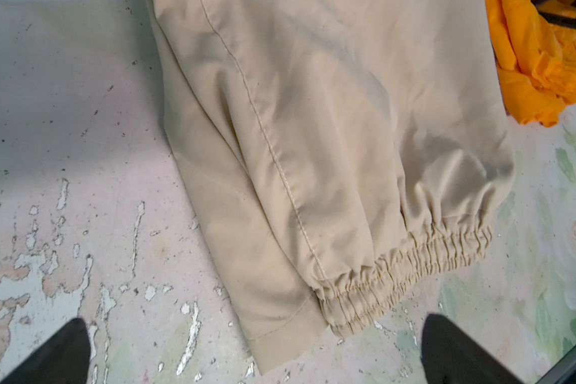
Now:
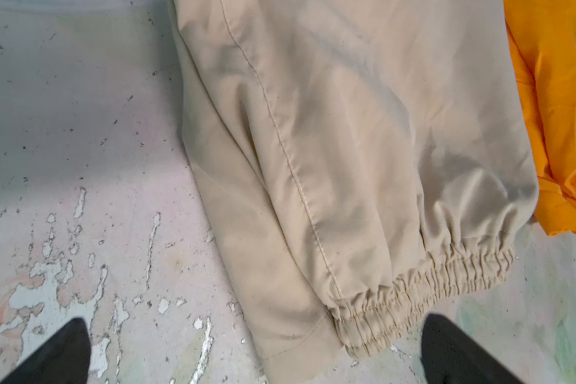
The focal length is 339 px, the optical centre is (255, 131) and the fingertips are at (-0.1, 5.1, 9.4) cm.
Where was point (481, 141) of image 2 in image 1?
[461, 123]
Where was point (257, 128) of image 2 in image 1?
[238, 115]
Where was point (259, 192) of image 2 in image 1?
[242, 179]
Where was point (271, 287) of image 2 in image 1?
[256, 271]
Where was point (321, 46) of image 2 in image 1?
[301, 31]
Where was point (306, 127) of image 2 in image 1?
[287, 113]
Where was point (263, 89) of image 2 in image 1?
[243, 76]
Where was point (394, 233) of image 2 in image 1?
[376, 214]
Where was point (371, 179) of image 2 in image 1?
[352, 163]
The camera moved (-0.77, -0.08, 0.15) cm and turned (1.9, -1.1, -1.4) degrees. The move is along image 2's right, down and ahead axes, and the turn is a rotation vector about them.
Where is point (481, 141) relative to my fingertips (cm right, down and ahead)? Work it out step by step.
In image 1: (461, 123)
Lens distortion: small
Corrected for the turn = (461, 123) rotated by (-1.9, 1.1, 1.4) degrees = (470, 139)
Shift in x = 470 - 481 = -11 px
Pixels from centre = 470 - 255 = 215 px
Depth = (focal length × move right - pixels from centre × move ahead) / shift = (339 × (-0.77) - 215 × 0.15) / (-11) = (-261.03 - 32.25) / (-11) = -293.28 / (-11) = 26.7 cm
Right of the camera = (x - centre x) × depth / focal length = (481 - 255) × 26.7 / 339 = 17.8 cm
Down from the camera = (y - centre y) × depth / focal length = (141 - 131) × 26.7 / 339 = 0.8 cm
Offset = (right, down, depth) - fingertips = (17.8, 0.8, 26.7) - (-0.1, 5.1, 9.4) = (17.9, -4.3, 17.3) cm
Between the fingers? no
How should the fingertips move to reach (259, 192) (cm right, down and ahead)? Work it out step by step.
In image 1: (242, 179)
Lens distortion: small
Corrected for the turn = (242, 179) rotated by (-1.9, 1.1, 1.4) degrees = (247, 190)
Shift in x = 247 - 259 = -12 px
Pixels from centre = 247 - 255 = -8 px
Depth = (focal length × move right - pixels from centre × move ahead) / shift = (339 × (-0.77) - (-8) × 0.15) / (-12) = (-261.03 - (-1.2)) / (-12) = -259.83 / (-12) = 21.7 cm
Right of the camera ≈ 0.3 cm
Down from the camera ≈ 3.6 cm
Offset = (right, down, depth) - fingertips = (0.3, 3.6, 21.7) - (-0.1, 5.1, 9.4) = (0.4, -1.5, 12.3) cm
Between the fingers? no
